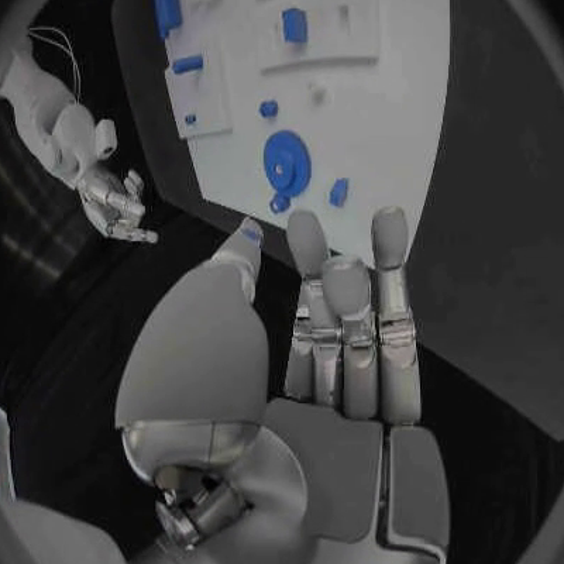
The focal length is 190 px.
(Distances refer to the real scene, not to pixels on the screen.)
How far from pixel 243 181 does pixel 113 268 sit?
128.4 centimetres

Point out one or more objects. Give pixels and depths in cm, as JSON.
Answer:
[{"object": "disc", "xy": [289, 162], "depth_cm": 18.7}]

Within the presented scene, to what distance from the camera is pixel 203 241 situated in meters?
0.98

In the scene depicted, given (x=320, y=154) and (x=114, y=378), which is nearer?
(x=320, y=154)

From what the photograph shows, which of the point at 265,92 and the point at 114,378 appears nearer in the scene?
the point at 265,92

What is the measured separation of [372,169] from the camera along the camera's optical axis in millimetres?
158

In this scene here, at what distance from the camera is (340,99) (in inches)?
5.41

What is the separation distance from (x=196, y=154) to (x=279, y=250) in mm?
195

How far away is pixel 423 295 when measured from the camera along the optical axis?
0.19 metres

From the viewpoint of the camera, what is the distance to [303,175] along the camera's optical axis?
0.19 metres

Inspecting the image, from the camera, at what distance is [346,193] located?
0.17 meters

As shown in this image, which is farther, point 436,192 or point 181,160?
point 181,160

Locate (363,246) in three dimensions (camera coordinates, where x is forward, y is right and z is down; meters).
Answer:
(0.210, 0.093, -0.034)

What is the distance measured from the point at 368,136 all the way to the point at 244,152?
15.7 cm

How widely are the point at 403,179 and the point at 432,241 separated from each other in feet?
0.19

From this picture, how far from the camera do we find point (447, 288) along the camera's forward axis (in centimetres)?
16.4

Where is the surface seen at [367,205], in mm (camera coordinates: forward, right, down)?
(180, 86, -63)

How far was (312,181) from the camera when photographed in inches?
7.99
